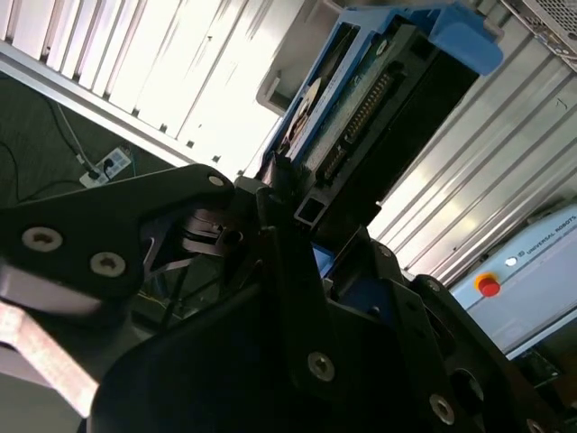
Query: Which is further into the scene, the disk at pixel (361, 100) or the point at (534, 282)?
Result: The point at (534, 282).
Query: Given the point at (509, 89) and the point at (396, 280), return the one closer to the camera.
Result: The point at (396, 280).
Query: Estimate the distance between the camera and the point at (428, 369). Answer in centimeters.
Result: Around 7.6cm.
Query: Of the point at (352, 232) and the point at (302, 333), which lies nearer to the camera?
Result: The point at (302, 333).
